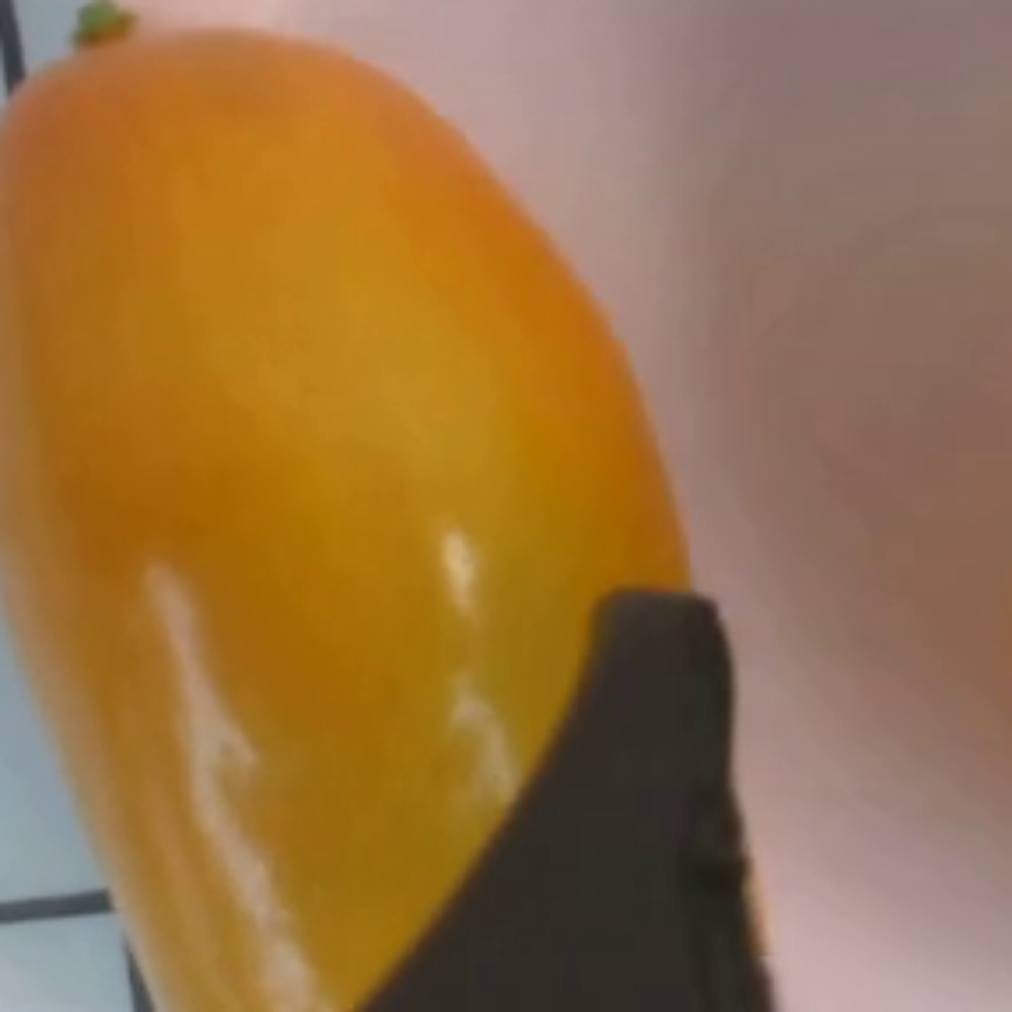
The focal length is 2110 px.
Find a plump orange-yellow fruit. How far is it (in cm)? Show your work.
Position in the image: (316, 449)
Edges: (14, 634), (634, 392)
Size in the image = sqrt((634 - 14)**2 + (634 - 392)**2) = 666 px
Physical size ~ 5.7 cm
Depth = focal length * physical size / size in the image = 2110 * 5.7 / 666 = 18.1 cm
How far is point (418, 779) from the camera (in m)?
0.166
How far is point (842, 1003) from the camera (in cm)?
22.2
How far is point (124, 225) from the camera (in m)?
0.175
